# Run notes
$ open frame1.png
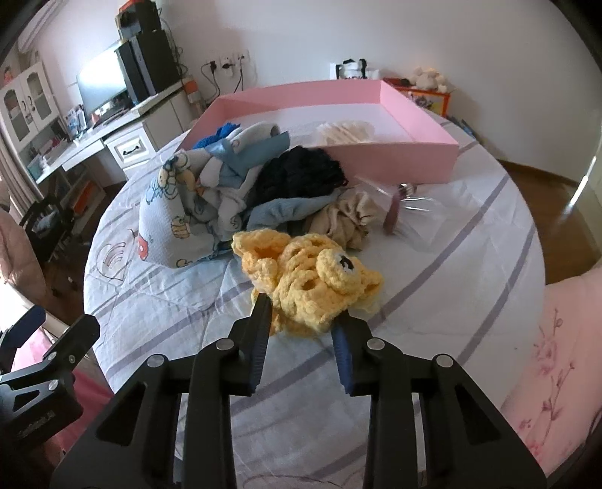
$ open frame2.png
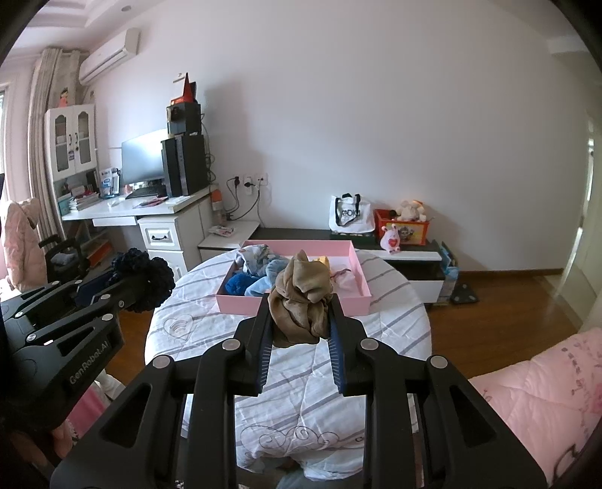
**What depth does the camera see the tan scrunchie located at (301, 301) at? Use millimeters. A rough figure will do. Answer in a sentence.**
The tan scrunchie located at (301, 301) sits about 100 millimeters away.

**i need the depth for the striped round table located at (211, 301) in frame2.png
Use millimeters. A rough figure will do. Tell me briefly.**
454 millimeters from the camera.

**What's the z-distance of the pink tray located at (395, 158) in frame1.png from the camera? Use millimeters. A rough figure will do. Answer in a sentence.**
It's 179 millimeters away.

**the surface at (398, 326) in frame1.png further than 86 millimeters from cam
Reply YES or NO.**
YES

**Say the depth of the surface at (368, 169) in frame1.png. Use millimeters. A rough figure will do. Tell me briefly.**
About 189 millimeters.

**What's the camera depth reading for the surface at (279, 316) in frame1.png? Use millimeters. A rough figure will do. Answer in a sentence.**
I'd say 106 millimeters.

